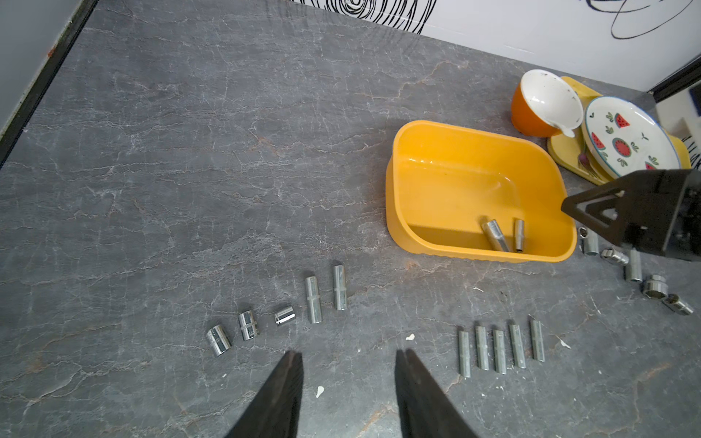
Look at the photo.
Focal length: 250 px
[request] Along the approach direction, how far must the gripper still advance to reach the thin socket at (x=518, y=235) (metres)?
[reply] ~0.250 m.
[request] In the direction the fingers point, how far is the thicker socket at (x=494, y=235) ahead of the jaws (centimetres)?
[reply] ~23.7 cm.
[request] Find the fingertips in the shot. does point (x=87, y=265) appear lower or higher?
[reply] Higher.
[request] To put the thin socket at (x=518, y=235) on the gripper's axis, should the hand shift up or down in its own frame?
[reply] Down.
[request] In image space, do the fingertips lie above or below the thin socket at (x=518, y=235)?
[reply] Below.
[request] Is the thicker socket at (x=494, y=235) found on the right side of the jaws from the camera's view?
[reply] Yes.
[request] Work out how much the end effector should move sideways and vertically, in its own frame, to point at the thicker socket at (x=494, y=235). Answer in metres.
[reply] 0.206 m right, 0.084 m down.
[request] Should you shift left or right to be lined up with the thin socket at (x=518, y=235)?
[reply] Right.
